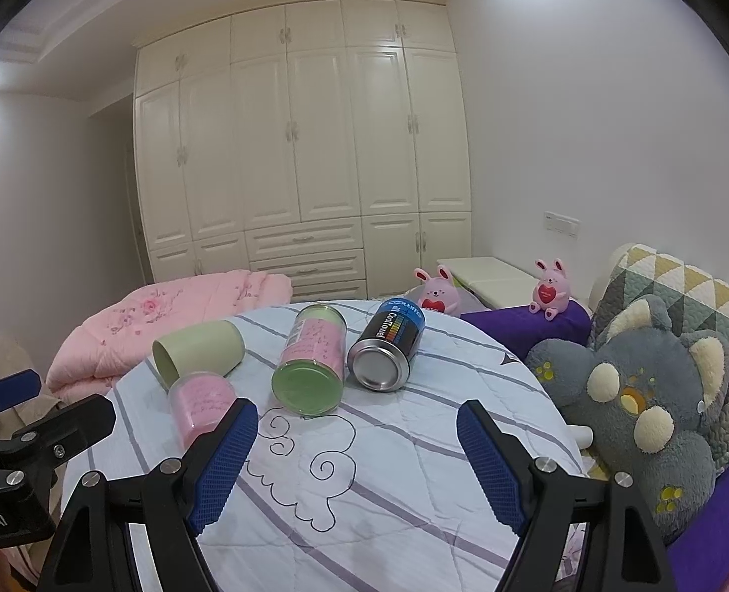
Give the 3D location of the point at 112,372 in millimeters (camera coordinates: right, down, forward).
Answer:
(-817, 226, 723)

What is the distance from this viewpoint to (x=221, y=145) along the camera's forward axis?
1.703 m

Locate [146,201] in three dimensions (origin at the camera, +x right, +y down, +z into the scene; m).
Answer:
(-1.552, -0.722, 1.737)

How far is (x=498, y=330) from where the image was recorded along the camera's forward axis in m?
0.716

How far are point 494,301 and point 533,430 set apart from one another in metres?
0.980

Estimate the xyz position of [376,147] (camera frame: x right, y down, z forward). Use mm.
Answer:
(80, -969, 1833)

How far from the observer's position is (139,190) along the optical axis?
1.700 meters

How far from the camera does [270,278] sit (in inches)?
62.34

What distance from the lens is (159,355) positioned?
12.24 inches

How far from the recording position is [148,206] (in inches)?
68.87

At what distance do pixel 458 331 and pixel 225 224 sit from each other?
1.899 meters

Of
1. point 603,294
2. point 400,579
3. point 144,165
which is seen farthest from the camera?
point 144,165

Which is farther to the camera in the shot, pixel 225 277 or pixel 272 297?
pixel 225 277

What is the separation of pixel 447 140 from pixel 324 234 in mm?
1065

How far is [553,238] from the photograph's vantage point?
1.192 meters

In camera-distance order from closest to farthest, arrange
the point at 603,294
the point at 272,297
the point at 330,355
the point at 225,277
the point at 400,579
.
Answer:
the point at 400,579
the point at 330,355
the point at 603,294
the point at 272,297
the point at 225,277

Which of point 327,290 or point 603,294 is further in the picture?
point 327,290

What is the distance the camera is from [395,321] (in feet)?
1.048

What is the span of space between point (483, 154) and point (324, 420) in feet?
6.293

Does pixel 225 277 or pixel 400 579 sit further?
pixel 225 277

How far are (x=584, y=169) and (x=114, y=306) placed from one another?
80.40 inches

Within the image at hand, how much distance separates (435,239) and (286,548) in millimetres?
2082

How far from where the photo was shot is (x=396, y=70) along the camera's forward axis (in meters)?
1.650
